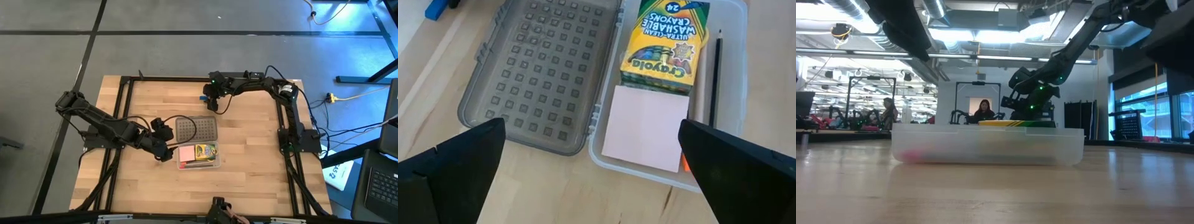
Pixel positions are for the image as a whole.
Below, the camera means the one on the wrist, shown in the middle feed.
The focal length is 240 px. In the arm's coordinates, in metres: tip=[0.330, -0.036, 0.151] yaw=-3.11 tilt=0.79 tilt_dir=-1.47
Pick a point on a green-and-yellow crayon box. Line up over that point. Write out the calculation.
Green-and-yellow crayon box: pixel (666, 43)
Going straight down, the gripper lands at: (589, 175)
Offset right in the picture ≈ 0.083 m
Offset up in the picture ≈ 0.121 m
Picture right, in the arm's axes = (cos(yaw), sin(yaw)) = (cos(-3.11), sin(-3.11)) = (-1.000, -0.032)
Picture up, in the arm's axes = (-sin(yaw), cos(yaw)) = (0.032, -1.000)
Move = offset right · picture right + offset up · picture up = 0.083 · (-1.000, -0.032) + 0.121 · (0.032, -1.000) = (-0.079, -0.124) m
New position = tip + move = (0.330, -0.036) + (-0.079, -0.124) = (0.251, -0.160) m
Length of the move = √((-0.079)² + (-0.124)²) = 0.147 m
Lined up already (within 0.02 m)? 0.147 ≥ 0.02, so no
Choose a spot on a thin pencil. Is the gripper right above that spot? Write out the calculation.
Thin pencil: pixel (716, 78)
Going straight down, the gripper lands at: (589, 175)
Offset right in the picture ≈ 0.144 m
Offset up in the picture ≈ 0.098 m
Picture right, in the arm's axes = (cos(yaw), sin(yaw)) = (cos(-3.11), sin(-3.11)) = (-1.000, -0.032)
Picture up, in the arm's axes = (-sin(yaw), cos(yaw)) = (0.032, -1.000)
Move = offset right · picture right + offset up · picture up = 0.144 · (-1.000, -0.032) + 0.098 · (0.032, -1.000) = (-0.141, -0.103) m
New position = tip + move = (0.330, -0.036) + (-0.141, -0.103) = (0.189, -0.139) m
Length of the move = √((-0.141)² + (-0.103)²) = 0.175 m
Lined up (within 0.02 m)? 0.175 ≥ 0.02, so no
